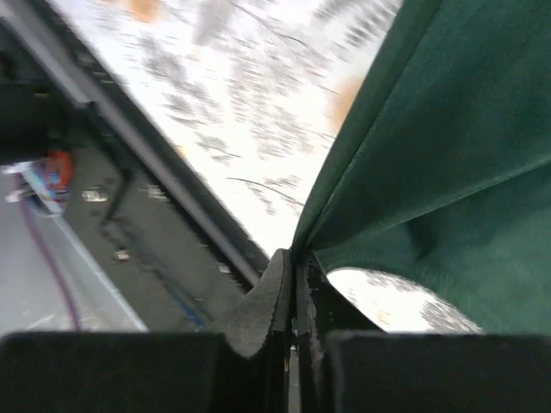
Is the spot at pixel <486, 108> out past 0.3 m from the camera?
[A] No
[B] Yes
A

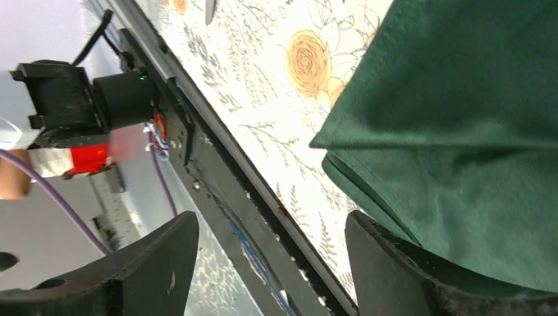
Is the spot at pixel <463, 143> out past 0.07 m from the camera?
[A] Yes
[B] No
A

